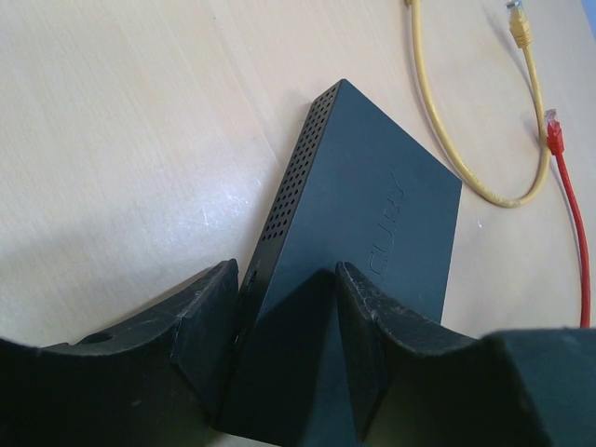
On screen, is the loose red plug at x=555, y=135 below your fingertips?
No.
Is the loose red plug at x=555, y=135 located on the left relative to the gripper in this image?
no
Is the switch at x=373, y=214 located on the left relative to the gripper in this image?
no
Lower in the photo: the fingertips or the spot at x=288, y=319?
The spot at x=288, y=319.
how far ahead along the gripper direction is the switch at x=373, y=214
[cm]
2.8 centimeters forward.
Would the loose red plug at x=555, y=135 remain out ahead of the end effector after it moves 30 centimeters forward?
no
